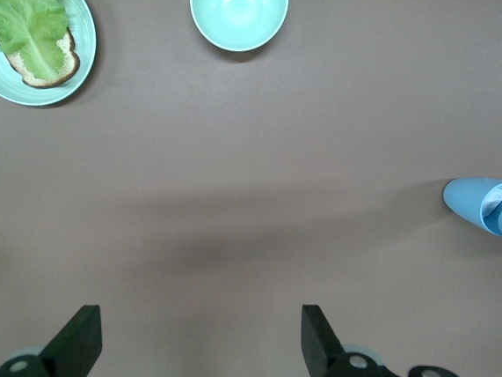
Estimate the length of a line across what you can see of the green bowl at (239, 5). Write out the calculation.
Actual span ≈ 13.6 cm
Edge pixels: (191, 9), (287, 9)
Span in the image = 287 - 191 = 96 px
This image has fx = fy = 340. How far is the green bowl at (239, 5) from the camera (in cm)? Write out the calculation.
Depth = focal length * actual span / span in the image = 340 * 13.6 / 96 = 48.2 cm
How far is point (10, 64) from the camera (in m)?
0.52
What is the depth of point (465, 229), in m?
0.58
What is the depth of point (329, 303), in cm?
60.7
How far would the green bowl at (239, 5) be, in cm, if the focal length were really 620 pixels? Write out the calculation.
Depth = focal length * actual span / span in the image = 620 * 13.6 / 96 = 87.8 cm
